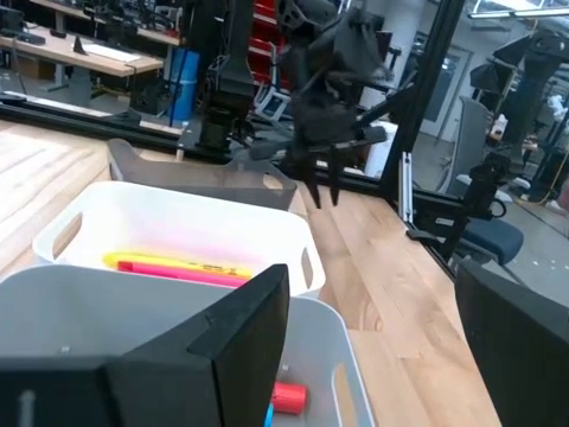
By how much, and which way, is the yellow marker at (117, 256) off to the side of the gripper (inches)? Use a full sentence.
Seen from the wrist camera, the yellow marker at (117, 256) is offset from the fingertips by 8.8 inches left.
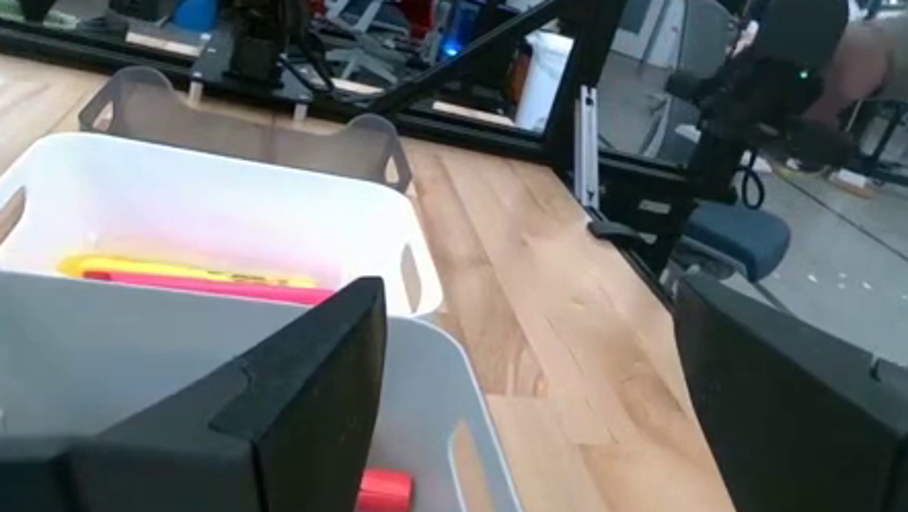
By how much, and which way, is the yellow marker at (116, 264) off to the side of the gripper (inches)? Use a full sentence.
Seen from the wrist camera, the yellow marker at (116, 264) is offset from the fingertips by 8.4 inches left.
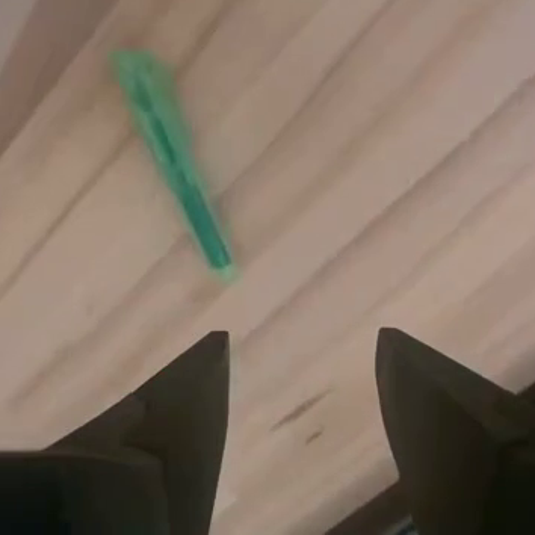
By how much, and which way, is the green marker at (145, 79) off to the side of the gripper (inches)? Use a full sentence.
Seen from the wrist camera, the green marker at (145, 79) is offset from the fingertips by 1.9 inches left.
